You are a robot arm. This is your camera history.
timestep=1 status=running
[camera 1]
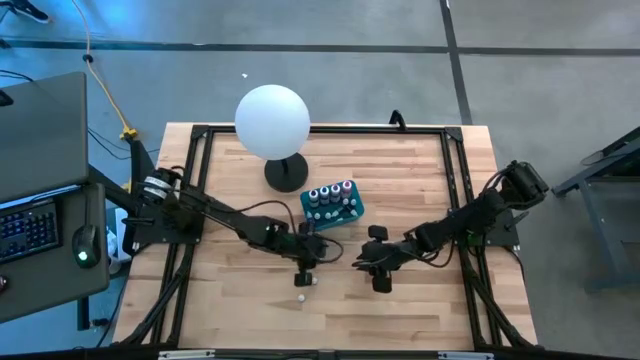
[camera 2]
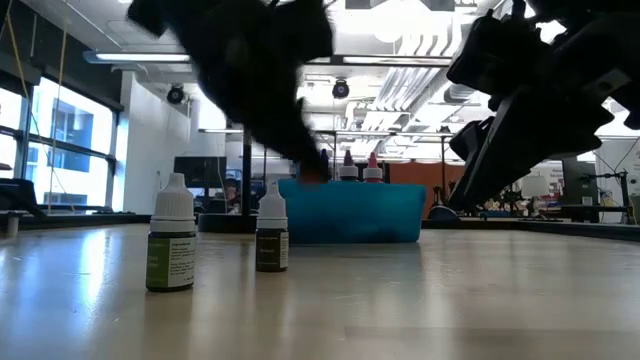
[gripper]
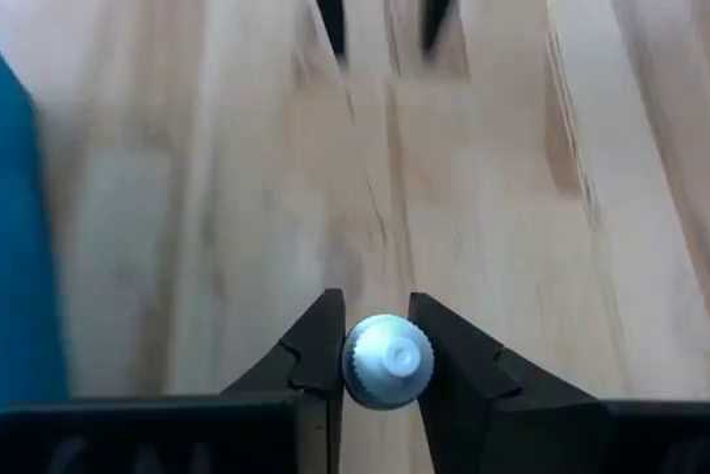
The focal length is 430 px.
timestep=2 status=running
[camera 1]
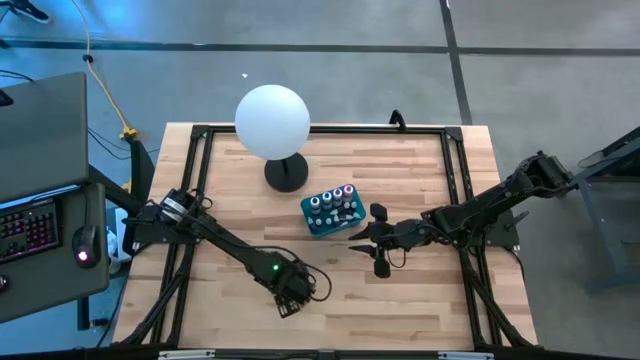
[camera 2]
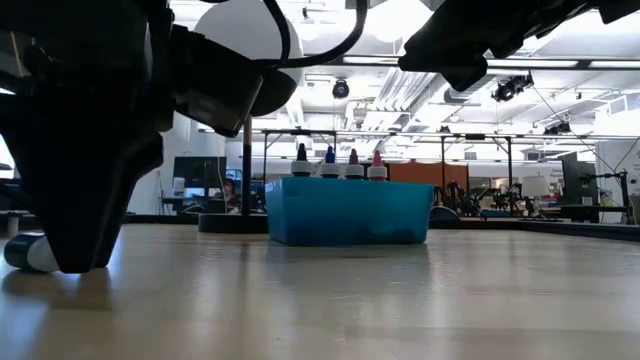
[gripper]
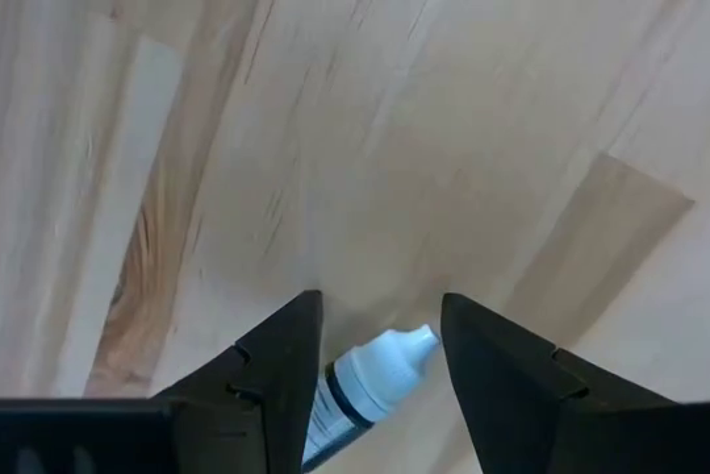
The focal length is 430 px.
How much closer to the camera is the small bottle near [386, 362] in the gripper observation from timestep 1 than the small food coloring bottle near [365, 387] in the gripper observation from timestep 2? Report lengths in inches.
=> 1.3 in
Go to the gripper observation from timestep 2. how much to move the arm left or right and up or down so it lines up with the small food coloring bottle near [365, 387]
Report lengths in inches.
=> left by 0.2 in, then down by 0.7 in
